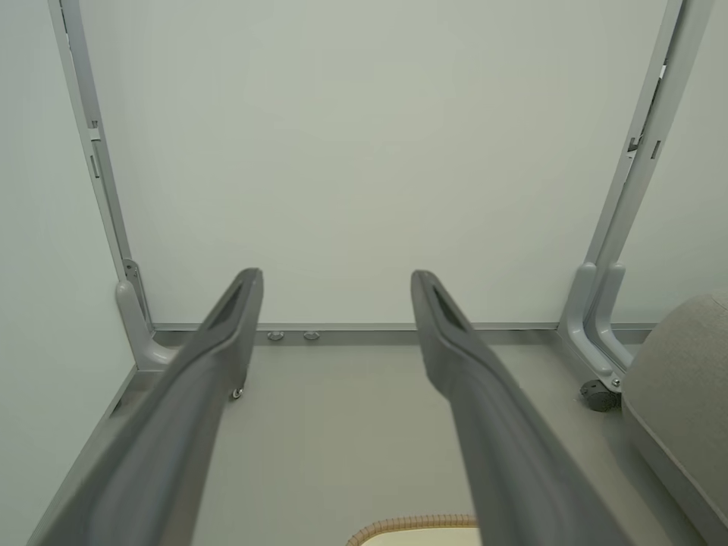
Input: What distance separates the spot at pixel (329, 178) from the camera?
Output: The depth of the spot at pixel (329, 178) is 64.9 cm.
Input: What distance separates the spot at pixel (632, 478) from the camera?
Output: The depth of the spot at pixel (632, 478) is 62.4 cm.
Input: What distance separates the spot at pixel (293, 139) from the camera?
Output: The depth of the spot at pixel (293, 139) is 60.9 cm.
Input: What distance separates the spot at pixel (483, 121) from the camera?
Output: The depth of the spot at pixel (483, 121) is 64.1 cm.
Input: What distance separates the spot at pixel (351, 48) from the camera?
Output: The depth of the spot at pixel (351, 48) is 55.8 cm.
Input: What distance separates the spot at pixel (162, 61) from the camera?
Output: The depth of the spot at pixel (162, 61) is 52.4 cm.
